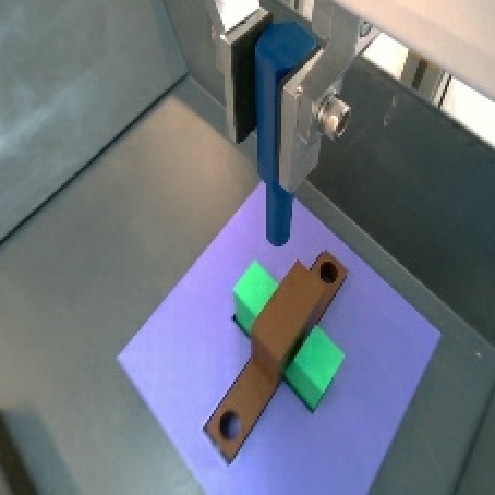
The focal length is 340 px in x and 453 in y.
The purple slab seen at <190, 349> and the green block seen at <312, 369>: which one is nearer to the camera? The green block
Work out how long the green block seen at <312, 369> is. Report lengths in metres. 0.058 metres
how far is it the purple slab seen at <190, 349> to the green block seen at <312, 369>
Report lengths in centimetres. 12.6 centimetres
